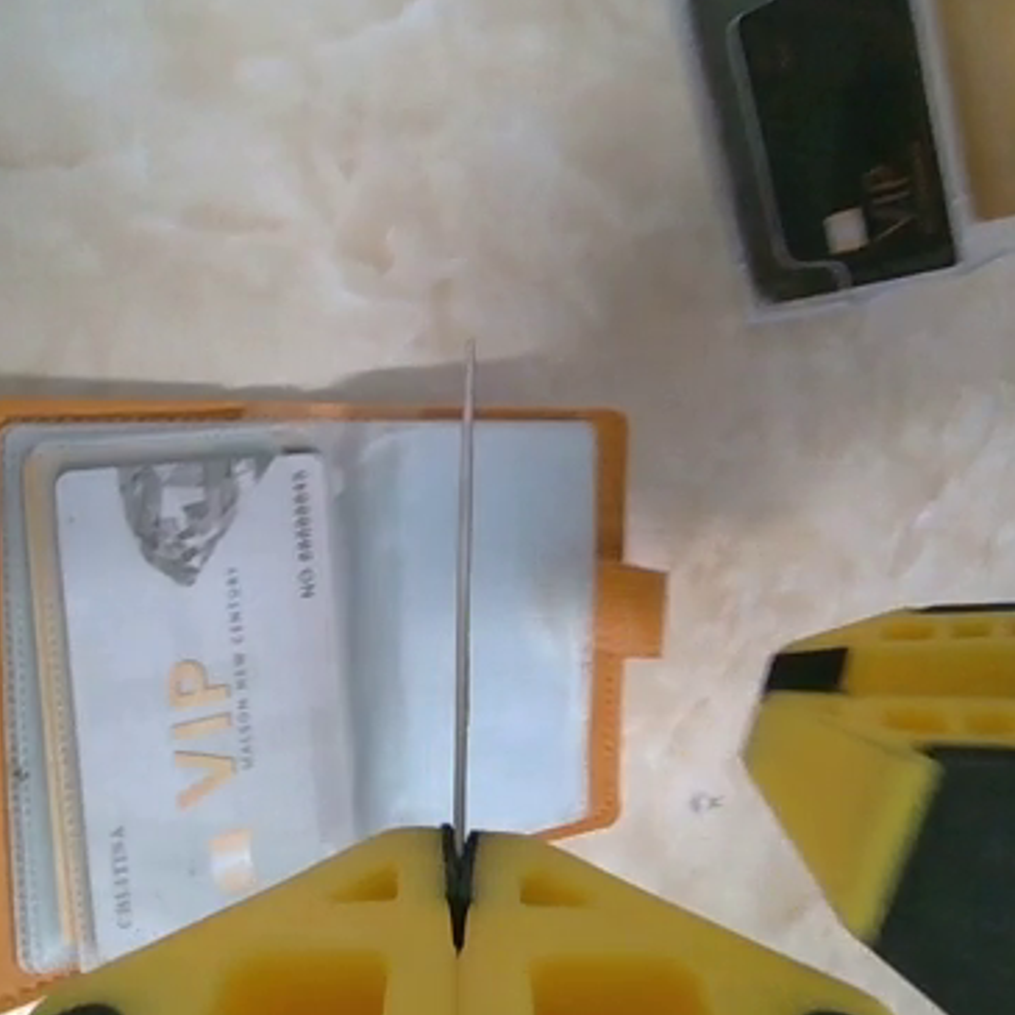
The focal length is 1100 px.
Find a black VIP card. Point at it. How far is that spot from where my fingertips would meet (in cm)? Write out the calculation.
Where the fingertips would meet: at (460, 892), depth ≈ 9.4 cm
Black VIP card: at (807, 40), depth ≈ 29.0 cm
Forward = object depth − fingertip depth = 29.0 − 9.4 = 19.6 cm
Right of the fingertips ≈ 9.4 cm
Down from the fingertips ≈ -15.5 cm
Straight-line distance = √(forward² + right² + down²) = √(19.6² + 9.4² + (-15.5)²) = 26.7 cm
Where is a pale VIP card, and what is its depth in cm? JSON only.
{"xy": [207, 693], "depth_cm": 20.2}
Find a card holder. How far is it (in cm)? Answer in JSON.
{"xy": [565, 610], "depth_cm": 25.3}
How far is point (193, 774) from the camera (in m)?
0.201
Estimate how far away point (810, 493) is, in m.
0.350
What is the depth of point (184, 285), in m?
0.211
